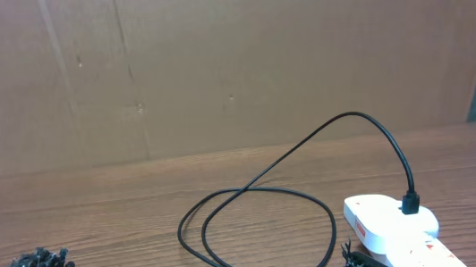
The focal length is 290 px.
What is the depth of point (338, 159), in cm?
52.6
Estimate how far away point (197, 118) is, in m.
0.610
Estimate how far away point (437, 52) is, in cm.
53.8
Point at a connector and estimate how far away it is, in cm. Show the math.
Location: (410, 201)
Edges: (410, 191), (410, 213)
Apparent size = 213 − 191 = 22 px
True size ≈ 2.2 cm
Depth = focal length × true size ÷ apparent size = 290 × 2.2 ÷ 22 = 29.0 cm
